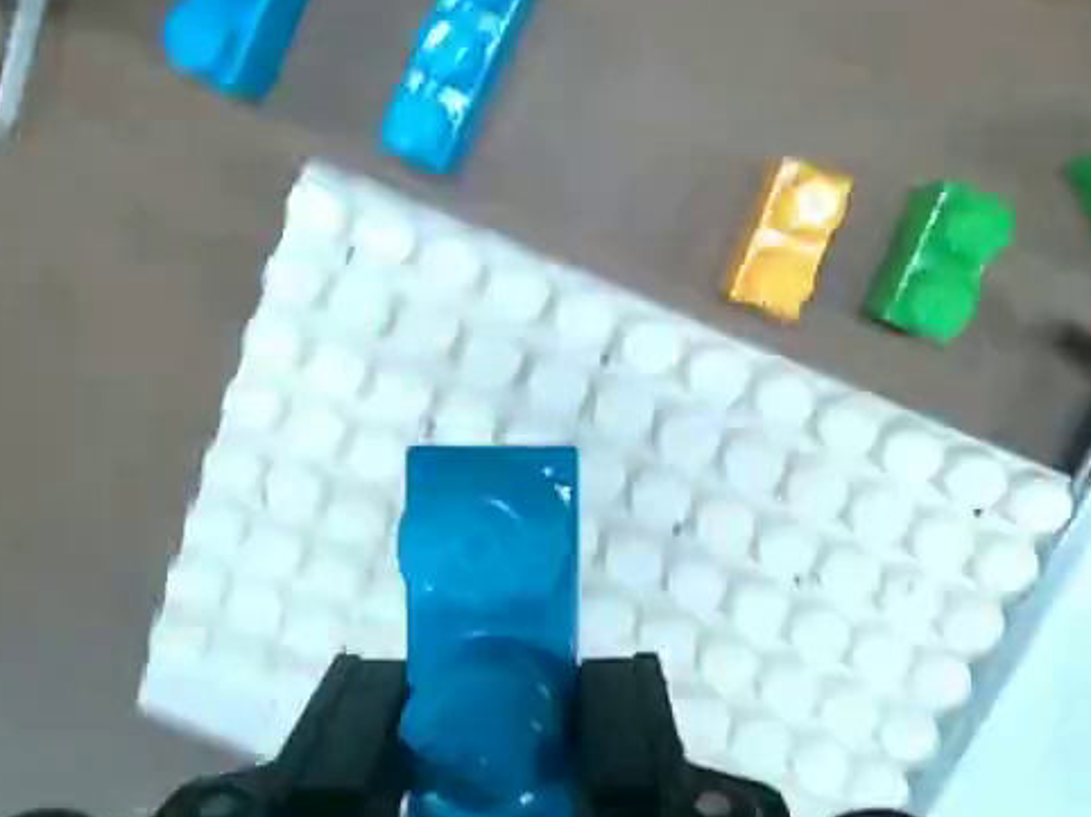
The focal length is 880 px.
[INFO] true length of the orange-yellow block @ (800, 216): 6 cm.
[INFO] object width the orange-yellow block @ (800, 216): 3 cm.
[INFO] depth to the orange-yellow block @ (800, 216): 36 cm.
